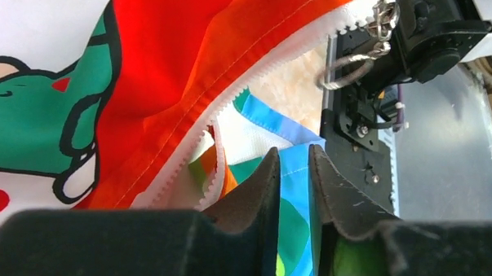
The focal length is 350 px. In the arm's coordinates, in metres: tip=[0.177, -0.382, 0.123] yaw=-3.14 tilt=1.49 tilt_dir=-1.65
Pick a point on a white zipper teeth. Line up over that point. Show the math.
White zipper teeth: pixel (352, 15)
Where the gripper would land: (179, 208)
Offset right in the image ≈ -0.028 m (measured in the arm's xy plane; from this camera angle, the point appears right of the landing spot)
Offset up in the image ≈ 0.017 m
Image right, in the arm's axes = (cos(yaw), sin(yaw)) = (cos(-3.14), sin(-3.14)) = (-1.000, -0.002)
Image up, in the arm's axes = (-sin(yaw), cos(yaw)) = (0.002, -1.000)
Move = offset right × image right + offset up × image up = -0.028 × (-1.000, -0.002) + 0.017 × (0.002, -1.000) = (0.028, -0.017) m
Goal = tip + move = (0.177, -0.382) + (0.028, -0.017) = (0.205, -0.399) m
Length of the move = √(0.028² + (-0.017)²) = 0.033 m
Lined up already (within 0.02 m)? 0.033 ≥ 0.02, so no
